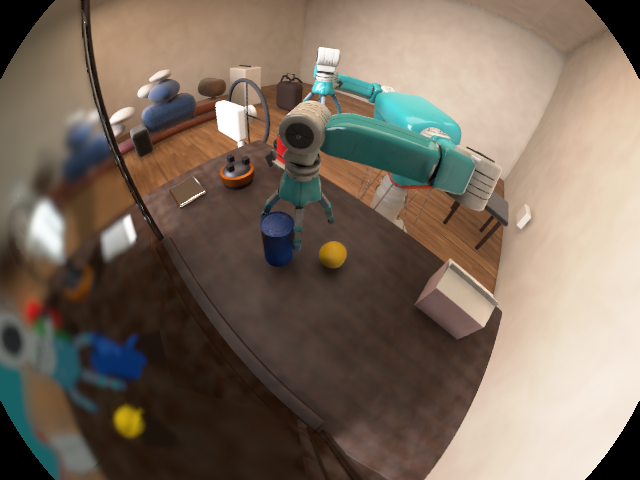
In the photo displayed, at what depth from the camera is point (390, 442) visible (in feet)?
0.87

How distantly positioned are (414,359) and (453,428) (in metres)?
0.21

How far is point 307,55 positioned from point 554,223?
582.8 cm

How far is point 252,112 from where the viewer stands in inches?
40.83

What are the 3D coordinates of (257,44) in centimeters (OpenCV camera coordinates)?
(-134.3, -420.2, 314.2)

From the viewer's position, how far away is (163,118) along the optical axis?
6.635 feet

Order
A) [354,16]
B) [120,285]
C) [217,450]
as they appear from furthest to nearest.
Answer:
[354,16] > [120,285] > [217,450]

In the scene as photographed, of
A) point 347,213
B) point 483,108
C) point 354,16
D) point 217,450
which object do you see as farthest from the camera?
point 354,16

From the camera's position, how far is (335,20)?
2.96 meters

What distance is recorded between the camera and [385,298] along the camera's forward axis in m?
0.46

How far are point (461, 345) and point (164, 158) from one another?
2920 mm

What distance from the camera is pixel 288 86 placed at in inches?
103.12

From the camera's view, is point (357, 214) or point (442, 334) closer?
point (442, 334)

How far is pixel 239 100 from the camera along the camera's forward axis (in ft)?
9.83

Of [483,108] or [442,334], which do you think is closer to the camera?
[442,334]

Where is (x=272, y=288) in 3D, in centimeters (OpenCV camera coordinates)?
(-10.1, 10.3, 44.5)

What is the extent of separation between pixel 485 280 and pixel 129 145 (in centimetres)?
442.2

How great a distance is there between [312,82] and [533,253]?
564.2 cm

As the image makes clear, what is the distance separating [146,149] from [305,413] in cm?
304.8

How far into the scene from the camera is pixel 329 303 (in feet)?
1.44

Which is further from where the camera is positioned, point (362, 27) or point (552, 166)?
point (362, 27)

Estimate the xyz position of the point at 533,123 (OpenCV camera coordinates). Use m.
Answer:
(3.485, -1.902, 1.883)

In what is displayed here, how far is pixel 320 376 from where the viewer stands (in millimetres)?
345
